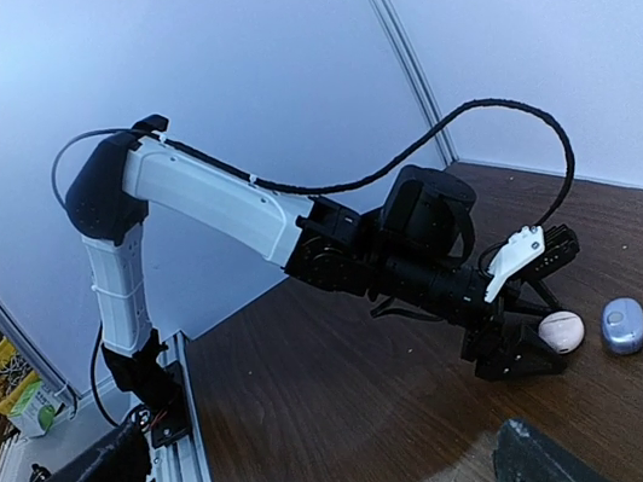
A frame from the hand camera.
Question: the depth at the pink case at (x=561, y=331)?
Answer: 35.6cm

Question: Of the blue case at (x=624, y=323) and point (x=56, y=412), which lies nearer to the camera?
Answer: The blue case at (x=624, y=323)

Question: Point (x=502, y=285) and point (x=343, y=18): which one is nearer to the camera?
Answer: Point (x=502, y=285)

Question: Point (x=272, y=213) and point (x=637, y=75): which of them is farther from the lens?
Answer: Point (x=637, y=75)

